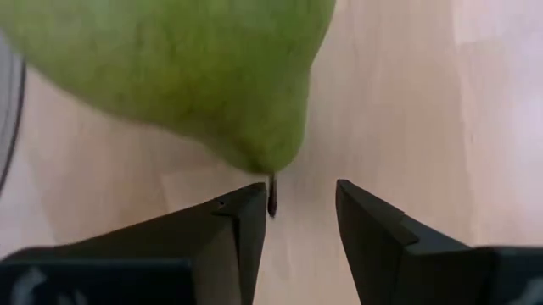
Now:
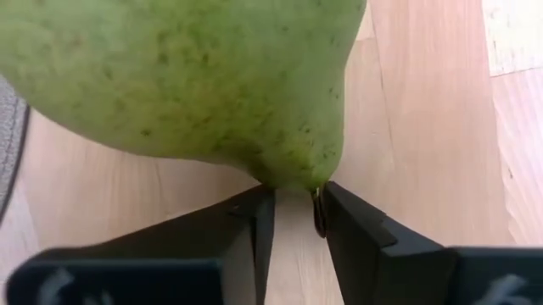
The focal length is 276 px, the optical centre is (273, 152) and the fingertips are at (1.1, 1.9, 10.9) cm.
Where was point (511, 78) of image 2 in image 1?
[474, 48]
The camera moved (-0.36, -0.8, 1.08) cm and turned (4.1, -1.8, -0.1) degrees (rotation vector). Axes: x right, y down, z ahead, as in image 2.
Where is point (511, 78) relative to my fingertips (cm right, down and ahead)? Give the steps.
Match in image 1: (474, 48)
Lens distortion: small
Corrected for the turn = (474, 48) rotated by (-4.1, 1.8, 0.1) degrees = (483, 68)
Parallax in x = 483 - 511 = -28 px
Pixels from centre = 483 - 273 = 210 px
Depth = (focal length · move right - pixels from centre · move ahead) / parallax = (276 · (-0.36) - 210 · 1.08) / (-28) = (-99.36 - 226.8) / (-28) = -326.16 / (-28) = 11.6 cm
Right of the camera ≈ 10.2 cm
Down from the camera ≈ -3.2 cm
Offset = (right, down, depth) - fingertips = (10.2, -3.2, 11.6) - (1.1, 1.9, 10.9) = (9.1, -5.1, 0.7) cm
Would closing now pinch that exact spot? no
